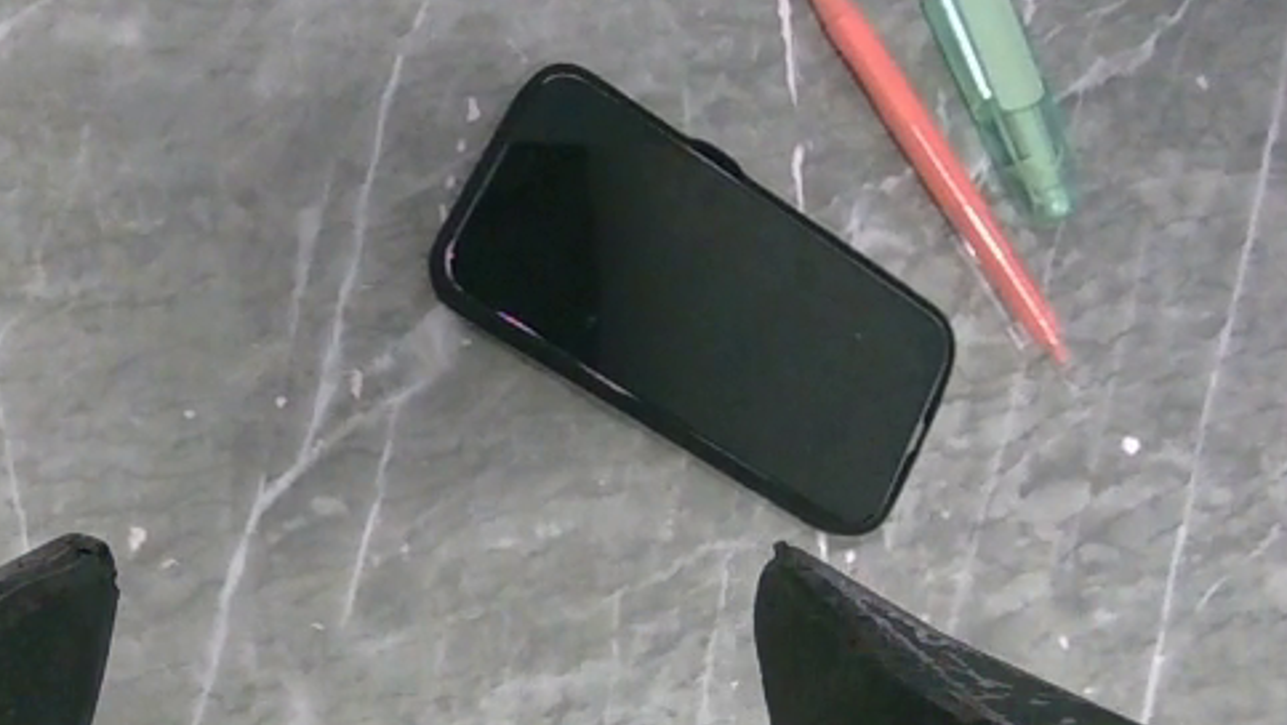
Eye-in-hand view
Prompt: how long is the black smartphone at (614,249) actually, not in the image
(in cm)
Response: 15.2 centimeters

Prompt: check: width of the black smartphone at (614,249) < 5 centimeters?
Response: No

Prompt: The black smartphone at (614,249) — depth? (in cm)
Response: 31.1 centimeters

